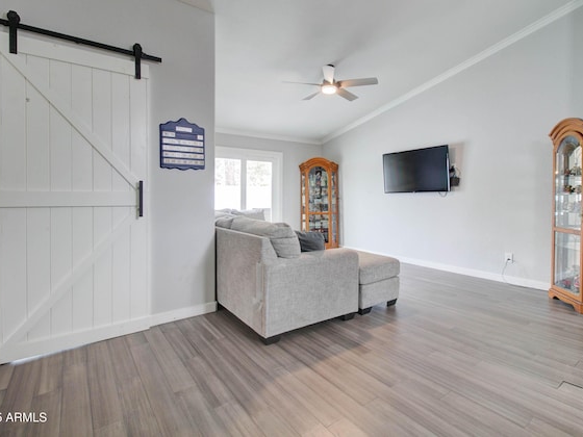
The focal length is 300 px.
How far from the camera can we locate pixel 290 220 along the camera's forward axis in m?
6.75

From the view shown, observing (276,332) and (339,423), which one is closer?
(339,423)

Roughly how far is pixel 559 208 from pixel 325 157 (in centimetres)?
461

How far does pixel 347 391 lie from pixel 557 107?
13.1 feet

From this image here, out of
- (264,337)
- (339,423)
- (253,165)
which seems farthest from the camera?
(253,165)

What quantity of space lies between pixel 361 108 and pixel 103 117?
171 inches

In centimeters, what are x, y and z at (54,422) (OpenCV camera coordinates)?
(-116, 101, 156)

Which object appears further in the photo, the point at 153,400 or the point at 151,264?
the point at 151,264

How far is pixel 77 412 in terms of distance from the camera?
1.63m

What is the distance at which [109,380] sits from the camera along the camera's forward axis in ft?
6.31

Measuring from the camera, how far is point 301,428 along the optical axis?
1.47 metres

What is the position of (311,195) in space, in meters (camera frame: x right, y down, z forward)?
(0.47, -0.52, 6.76)

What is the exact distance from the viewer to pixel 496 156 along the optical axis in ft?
13.1

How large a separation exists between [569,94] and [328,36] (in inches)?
111

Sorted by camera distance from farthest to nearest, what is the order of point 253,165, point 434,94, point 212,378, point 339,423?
point 253,165 > point 434,94 > point 212,378 > point 339,423

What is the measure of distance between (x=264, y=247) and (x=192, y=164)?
1149 mm

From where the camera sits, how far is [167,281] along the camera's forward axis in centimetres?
280

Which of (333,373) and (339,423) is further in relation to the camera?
(333,373)

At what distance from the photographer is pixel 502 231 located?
13.0 ft

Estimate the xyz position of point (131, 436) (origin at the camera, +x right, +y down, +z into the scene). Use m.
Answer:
(-0.74, 1.01, 1.46)

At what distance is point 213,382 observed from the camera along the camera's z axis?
1.87 metres

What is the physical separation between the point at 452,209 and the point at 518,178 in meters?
0.97

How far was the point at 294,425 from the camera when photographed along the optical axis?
150 centimetres
